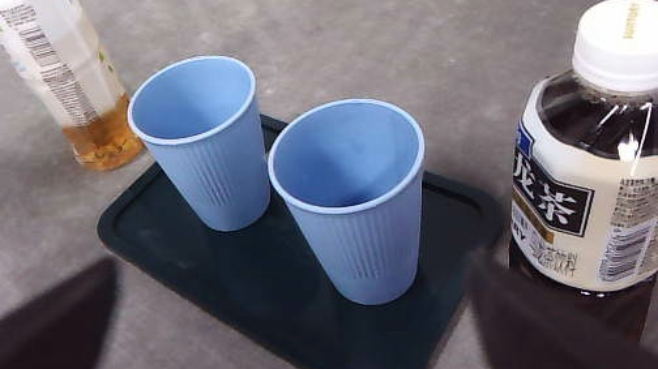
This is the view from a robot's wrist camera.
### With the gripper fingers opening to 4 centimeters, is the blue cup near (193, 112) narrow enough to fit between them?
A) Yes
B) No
B)

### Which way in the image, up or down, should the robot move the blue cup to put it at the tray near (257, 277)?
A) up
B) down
B)

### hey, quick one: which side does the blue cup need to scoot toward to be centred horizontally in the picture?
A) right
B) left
A)

